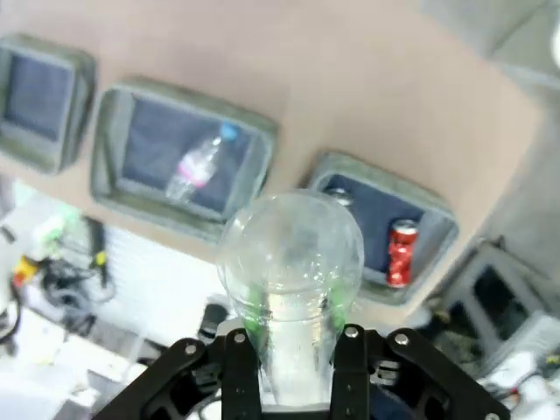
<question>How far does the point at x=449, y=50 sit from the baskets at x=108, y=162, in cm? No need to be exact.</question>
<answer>As the crow flies, the baskets at x=108, y=162 to the point at x=449, y=50 is 63cm.</answer>
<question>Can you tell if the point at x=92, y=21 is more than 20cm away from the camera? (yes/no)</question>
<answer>Yes.</answer>
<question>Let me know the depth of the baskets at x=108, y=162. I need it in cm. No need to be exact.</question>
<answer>The baskets at x=108, y=162 appear at a camera distance of 52cm.</answer>
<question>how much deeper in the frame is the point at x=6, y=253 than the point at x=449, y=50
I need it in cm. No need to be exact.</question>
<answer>The distance from the camera to the point at x=6, y=253 exceeds that to the point at x=449, y=50 by 14cm.</answer>
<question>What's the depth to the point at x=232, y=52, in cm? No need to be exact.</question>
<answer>The depth at the point at x=232, y=52 is 46cm.</answer>
